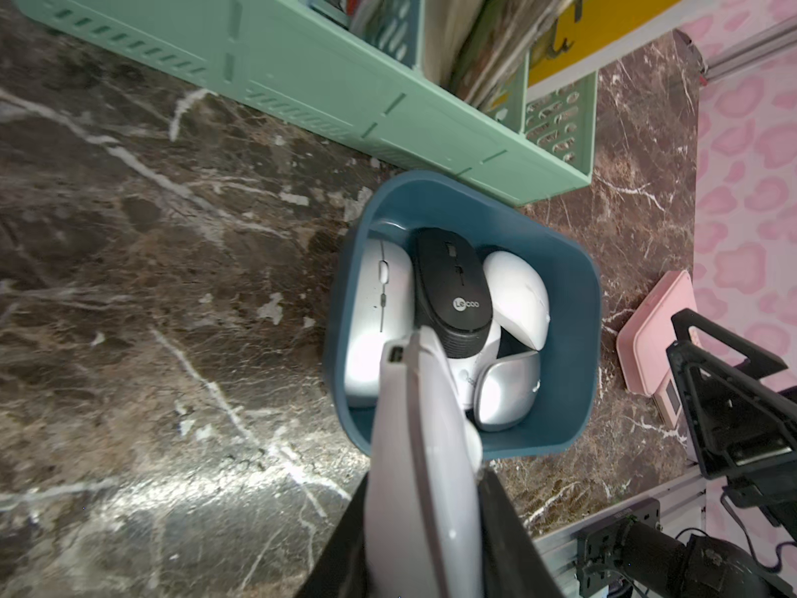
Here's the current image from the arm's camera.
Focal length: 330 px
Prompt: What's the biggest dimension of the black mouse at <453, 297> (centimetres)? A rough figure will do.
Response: 10cm.

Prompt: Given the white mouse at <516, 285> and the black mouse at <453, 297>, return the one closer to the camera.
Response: The black mouse.

